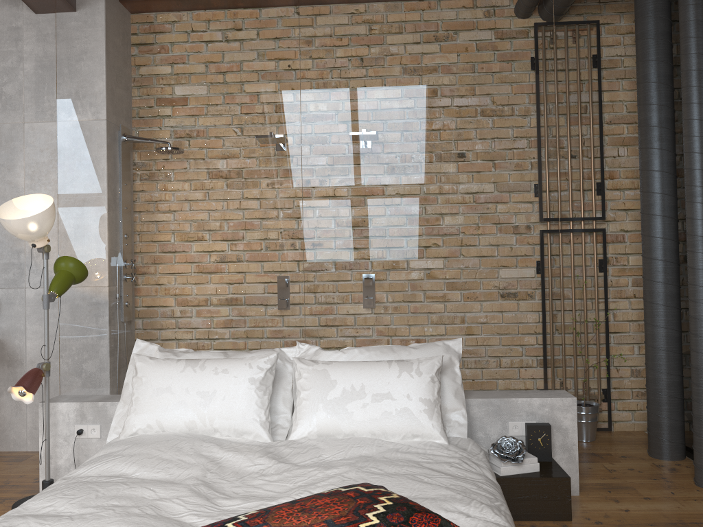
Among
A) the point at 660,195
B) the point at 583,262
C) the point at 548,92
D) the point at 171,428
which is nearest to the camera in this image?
the point at 171,428

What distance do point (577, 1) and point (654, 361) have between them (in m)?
2.59

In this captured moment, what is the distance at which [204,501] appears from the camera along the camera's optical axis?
2056mm

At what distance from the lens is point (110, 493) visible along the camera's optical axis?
2.09 metres

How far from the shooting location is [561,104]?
4.29 m

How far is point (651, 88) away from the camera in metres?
3.68

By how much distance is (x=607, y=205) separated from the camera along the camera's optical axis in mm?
4346

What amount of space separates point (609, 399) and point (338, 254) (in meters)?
2.28

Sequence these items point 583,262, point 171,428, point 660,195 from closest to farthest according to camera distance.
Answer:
1. point 171,428
2. point 660,195
3. point 583,262

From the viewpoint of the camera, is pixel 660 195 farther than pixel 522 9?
Yes

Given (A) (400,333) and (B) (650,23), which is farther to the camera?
(B) (650,23)

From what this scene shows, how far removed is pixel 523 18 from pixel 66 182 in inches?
108

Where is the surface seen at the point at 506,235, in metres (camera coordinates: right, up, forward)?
(0.85, 0.16, 3.34)

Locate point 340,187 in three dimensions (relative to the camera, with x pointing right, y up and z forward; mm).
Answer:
(-59, 423, 3391)

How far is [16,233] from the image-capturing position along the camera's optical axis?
2899 millimetres

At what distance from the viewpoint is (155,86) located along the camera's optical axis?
346 centimetres

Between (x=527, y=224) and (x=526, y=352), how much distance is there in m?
0.70

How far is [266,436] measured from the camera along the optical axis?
9.04ft

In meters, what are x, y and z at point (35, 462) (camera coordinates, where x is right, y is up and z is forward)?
(-2.00, -1.26, 3.86)

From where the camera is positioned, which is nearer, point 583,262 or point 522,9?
point 522,9

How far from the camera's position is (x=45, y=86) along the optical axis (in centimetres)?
416

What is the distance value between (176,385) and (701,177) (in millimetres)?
2838

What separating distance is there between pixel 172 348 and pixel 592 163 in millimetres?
3061
